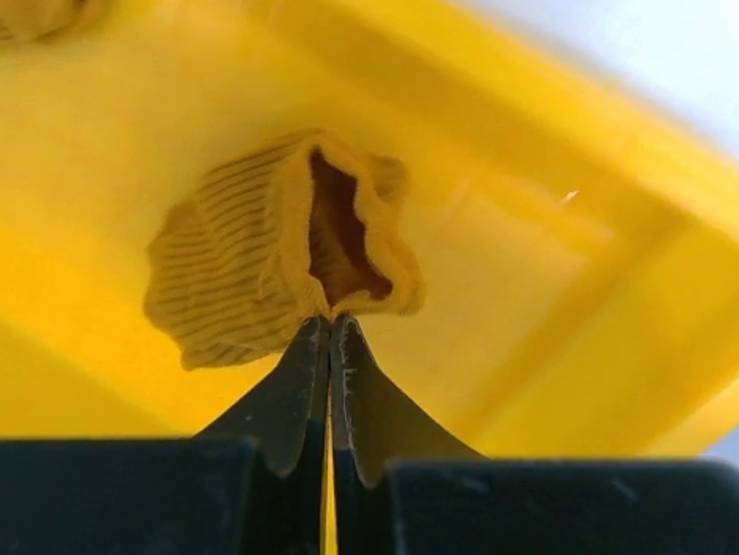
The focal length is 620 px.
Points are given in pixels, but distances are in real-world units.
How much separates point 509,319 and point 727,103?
9.3 cm

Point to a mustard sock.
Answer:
[248, 262]

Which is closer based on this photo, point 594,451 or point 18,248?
point 594,451

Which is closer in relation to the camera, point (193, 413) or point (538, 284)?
point (538, 284)

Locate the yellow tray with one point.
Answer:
(572, 145)

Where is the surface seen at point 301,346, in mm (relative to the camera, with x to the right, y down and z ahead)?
(-13, 13, 121)

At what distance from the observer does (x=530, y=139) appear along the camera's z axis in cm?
18.8

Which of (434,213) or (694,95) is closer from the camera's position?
(694,95)

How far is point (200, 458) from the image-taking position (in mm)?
33

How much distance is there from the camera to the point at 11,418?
0.262 m

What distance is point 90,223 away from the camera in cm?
24.8

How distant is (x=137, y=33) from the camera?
0.202m

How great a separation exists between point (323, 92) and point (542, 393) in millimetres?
127

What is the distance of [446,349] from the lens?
234 mm

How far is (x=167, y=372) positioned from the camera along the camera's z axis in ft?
0.915

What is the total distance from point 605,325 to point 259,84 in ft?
0.453

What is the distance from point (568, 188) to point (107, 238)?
0.180 meters

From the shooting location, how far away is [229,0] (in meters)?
0.190

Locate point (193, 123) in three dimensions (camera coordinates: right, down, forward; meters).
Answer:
(-0.063, -0.055, 0.214)
